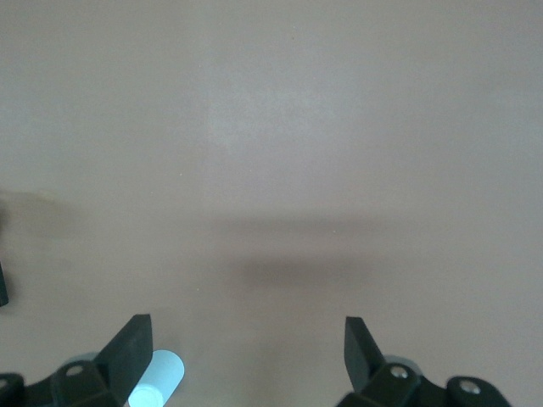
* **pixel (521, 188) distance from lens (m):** 0.533
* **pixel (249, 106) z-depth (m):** 0.525
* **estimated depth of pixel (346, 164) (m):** 0.535
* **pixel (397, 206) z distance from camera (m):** 0.542
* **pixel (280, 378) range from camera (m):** 0.594
